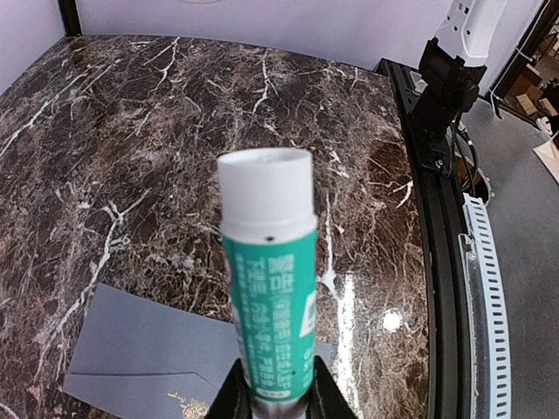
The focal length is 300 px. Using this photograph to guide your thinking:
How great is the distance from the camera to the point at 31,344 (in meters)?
0.196

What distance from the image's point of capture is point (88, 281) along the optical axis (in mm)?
241

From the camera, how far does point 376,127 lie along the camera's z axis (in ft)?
1.347

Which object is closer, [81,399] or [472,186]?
[81,399]

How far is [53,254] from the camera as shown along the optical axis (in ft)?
0.809

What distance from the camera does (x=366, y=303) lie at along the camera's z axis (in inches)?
10.59

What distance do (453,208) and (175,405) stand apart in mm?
388

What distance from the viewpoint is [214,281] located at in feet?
0.859

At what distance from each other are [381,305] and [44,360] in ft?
1.065

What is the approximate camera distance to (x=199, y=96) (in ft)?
1.298

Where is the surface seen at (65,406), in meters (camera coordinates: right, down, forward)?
(-0.178, 0.168, 0.176)

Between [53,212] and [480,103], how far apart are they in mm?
793

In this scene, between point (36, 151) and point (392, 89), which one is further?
point (392, 89)

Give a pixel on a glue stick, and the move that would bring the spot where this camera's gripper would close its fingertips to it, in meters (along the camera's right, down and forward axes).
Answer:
(266, 288), offset (-0.003, -0.040, -0.038)

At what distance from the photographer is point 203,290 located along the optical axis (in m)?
0.257

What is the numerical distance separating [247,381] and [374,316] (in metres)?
0.225

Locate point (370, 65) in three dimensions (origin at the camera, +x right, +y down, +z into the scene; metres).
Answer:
(0.212, -0.313, 0.570)

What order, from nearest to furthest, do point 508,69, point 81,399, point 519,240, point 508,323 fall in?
point 81,399 < point 508,323 < point 519,240 < point 508,69
